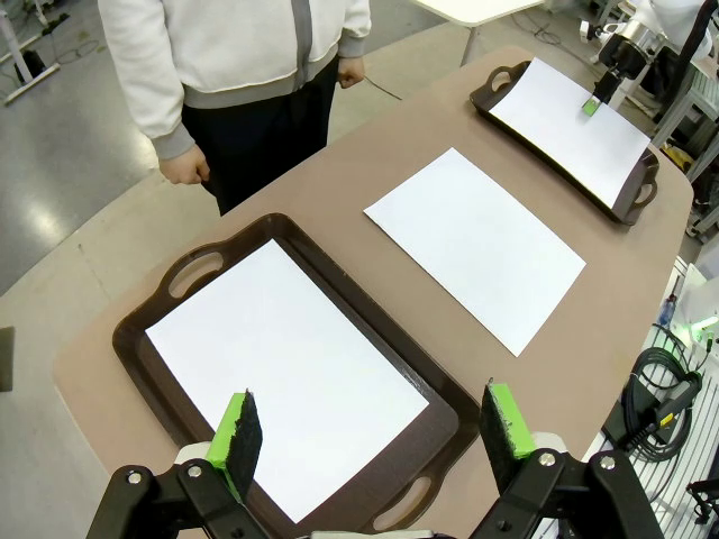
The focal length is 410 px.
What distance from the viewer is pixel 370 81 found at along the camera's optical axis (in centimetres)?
199.7

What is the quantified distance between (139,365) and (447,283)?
16.42 inches

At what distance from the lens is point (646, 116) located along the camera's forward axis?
2279 millimetres

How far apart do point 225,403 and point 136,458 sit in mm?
140

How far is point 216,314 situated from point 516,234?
449mm

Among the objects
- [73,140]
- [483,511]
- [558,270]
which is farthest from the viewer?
[73,140]

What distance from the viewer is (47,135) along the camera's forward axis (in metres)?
1.74

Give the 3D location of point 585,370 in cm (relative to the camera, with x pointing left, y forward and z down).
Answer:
(-32.3, 50.5, 13.6)

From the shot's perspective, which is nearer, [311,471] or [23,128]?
[311,471]

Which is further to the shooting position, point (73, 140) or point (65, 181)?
point (73, 140)

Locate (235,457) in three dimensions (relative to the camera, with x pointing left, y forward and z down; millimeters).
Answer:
(36, 105, 53)

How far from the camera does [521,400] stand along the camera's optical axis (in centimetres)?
48.1

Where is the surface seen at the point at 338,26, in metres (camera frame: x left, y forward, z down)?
(0.036, 0.634, -0.444)

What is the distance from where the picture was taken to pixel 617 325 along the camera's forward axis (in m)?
0.54

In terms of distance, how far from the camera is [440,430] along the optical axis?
45.2cm

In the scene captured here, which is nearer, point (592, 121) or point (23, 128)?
point (592, 121)

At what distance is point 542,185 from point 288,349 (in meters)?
0.50

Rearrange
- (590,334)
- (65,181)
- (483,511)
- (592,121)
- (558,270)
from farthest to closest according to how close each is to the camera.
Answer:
(65,181), (592,121), (558,270), (590,334), (483,511)

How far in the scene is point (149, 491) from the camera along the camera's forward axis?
0.270 ft

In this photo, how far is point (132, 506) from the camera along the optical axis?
75 mm

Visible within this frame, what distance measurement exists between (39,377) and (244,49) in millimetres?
1481

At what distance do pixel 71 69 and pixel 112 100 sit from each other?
719 mm

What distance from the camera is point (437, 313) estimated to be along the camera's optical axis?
0.52m
